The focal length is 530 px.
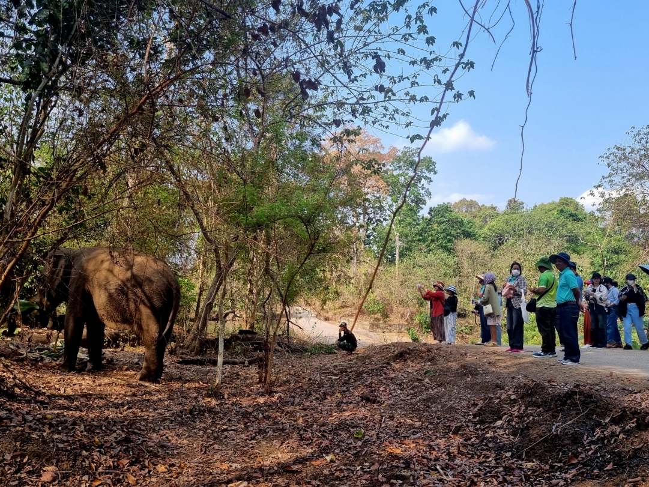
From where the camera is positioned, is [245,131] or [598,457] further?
[245,131]

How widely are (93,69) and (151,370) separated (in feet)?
16.9

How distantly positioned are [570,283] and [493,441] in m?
3.30

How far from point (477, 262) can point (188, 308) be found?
18.7 m

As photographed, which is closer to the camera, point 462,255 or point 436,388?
point 436,388

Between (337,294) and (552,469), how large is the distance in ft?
39.7

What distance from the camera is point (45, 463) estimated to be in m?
4.28

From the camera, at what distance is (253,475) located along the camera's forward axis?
4.83 m

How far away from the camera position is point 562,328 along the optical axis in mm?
8124

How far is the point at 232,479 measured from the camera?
4758mm

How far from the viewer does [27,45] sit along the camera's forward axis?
4.58m

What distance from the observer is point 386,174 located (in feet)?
71.8

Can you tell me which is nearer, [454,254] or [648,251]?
[648,251]

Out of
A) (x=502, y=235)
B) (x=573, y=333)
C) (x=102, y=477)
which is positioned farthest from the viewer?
(x=502, y=235)

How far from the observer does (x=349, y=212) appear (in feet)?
43.3

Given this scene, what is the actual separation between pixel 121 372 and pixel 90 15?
19.3ft

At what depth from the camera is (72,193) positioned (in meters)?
5.42

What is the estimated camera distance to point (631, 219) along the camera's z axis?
68.0 feet

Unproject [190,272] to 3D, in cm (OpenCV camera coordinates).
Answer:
(-306, 67, 1191)

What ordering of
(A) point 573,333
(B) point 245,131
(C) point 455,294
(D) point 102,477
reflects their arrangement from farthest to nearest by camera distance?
1. (C) point 455,294
2. (B) point 245,131
3. (A) point 573,333
4. (D) point 102,477

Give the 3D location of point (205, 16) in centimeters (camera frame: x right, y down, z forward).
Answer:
(-119, -225, 520)

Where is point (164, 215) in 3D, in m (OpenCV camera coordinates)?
(-2.65, -0.47, 8.69)

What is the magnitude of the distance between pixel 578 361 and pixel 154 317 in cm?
661
